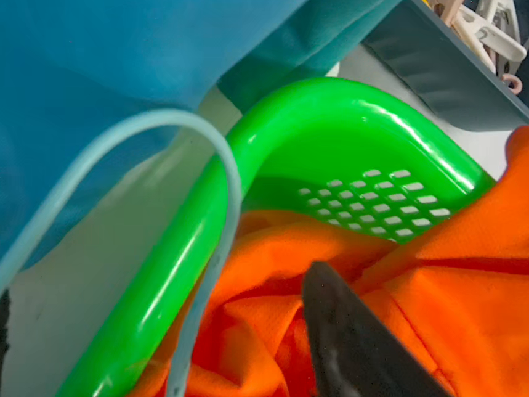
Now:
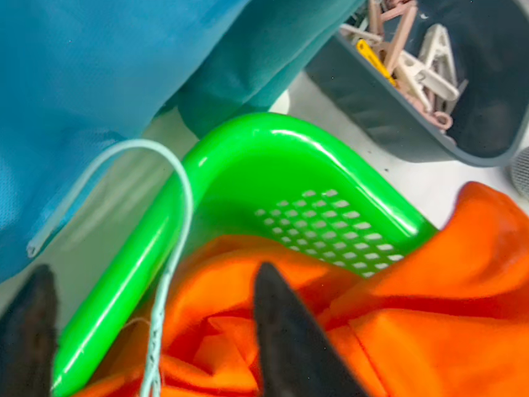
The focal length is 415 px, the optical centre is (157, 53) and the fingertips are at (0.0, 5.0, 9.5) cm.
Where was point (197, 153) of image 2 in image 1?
[245, 127]
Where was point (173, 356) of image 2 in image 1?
[197, 365]
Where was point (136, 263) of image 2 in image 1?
[176, 262]
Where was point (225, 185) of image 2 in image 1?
[273, 163]
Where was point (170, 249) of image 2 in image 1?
[216, 246]
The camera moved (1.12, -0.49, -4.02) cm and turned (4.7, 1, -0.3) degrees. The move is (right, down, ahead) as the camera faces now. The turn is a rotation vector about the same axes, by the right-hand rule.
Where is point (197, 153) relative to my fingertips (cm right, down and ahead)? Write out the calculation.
Same point in image 1: (245, 127)
Lens distortion: small
Corrected for the turn = (245, 127) rotated by (-4.7, -1, 0.3) degrees = (239, 163)
Shift in x = 239 - 197 = 42 px
Pixels from centre = 239 - 157 = 82 px
Depth = (focal length * move right - pixels from centre * move ahead) / shift = (415 * 1.12 - 82 * (-4.02)) / 42 = (464.8 - (-329.64)) / 42 = 794.44 / 42 = 18.9 cm
Right of the camera: about 1.8 cm
Down from the camera: about 4.3 cm
Offset = (right, down, depth) - fingertips = (1.8, 4.3, 18.9) - (0.0, 5.0, 9.5) = (1.8, -0.7, 9.4) cm
Between the fingers? no
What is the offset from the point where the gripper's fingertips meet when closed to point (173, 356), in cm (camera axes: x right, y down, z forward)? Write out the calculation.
Same point in image 1: (197, 365)
Lens distortion: small
Corrected for the turn = (197, 365) rotated by (-4.7, -1, 0.3) degrees = (190, 422)
Shift in y = 422 - 356 = 66 px
Pixels from centre = 422 - 53 = 369 px
Depth = (focal length * move down - pixels from centre * move ahead) / shift = (415 * (-0.49) - 369 * (-4.02)) / 66 = (-203.35 - (-1483.38)) / 66 = 1280.03 / 66 = 19.4 cm
Right of the camera: about 0.8 cm
Down from the camera: about 13.3 cm
Offset = (right, down, depth) - fingertips = (0.8, 13.3, 19.4) - (0.0, 5.0, 9.5) = (0.8, 8.3, 9.9) cm
Between the fingers? no
